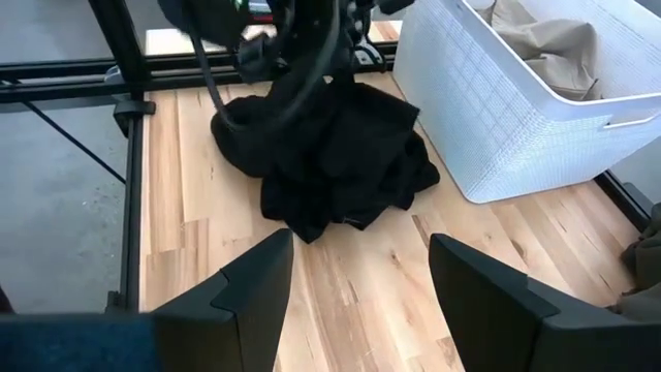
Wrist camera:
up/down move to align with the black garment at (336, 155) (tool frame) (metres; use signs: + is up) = -0.046
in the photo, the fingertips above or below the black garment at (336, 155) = below
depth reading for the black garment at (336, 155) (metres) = 0.393
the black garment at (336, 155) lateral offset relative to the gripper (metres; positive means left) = 0.006
